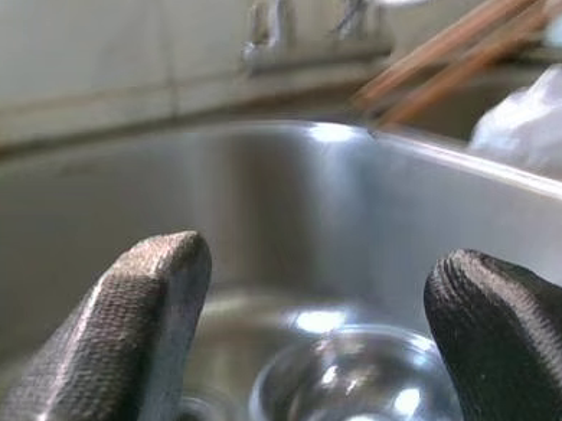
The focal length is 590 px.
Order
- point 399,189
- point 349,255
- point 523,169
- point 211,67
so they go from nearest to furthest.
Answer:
point 523,169 < point 399,189 < point 349,255 < point 211,67

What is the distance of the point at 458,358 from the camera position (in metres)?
0.090

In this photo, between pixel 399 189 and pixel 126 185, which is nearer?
pixel 399 189

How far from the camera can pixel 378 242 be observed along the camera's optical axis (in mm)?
509

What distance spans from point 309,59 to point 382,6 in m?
0.091

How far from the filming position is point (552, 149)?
37.8 centimetres

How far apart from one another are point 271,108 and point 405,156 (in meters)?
0.188

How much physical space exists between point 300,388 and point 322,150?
20.8 cm

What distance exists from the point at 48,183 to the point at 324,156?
0.244 meters

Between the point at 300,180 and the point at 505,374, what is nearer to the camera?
the point at 505,374

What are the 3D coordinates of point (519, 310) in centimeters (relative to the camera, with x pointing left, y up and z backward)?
(-3.1, -1.3, -7.5)

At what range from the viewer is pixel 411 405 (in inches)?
17.67

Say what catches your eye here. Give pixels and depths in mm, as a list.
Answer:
- bowl (358, 404): 461 mm

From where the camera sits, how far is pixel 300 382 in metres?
0.466

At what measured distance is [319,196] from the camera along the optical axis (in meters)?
0.543

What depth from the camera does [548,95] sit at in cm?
37.1

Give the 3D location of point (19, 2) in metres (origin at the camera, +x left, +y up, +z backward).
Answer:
(0.230, 0.183, -0.508)

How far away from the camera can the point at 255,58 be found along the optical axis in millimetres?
519
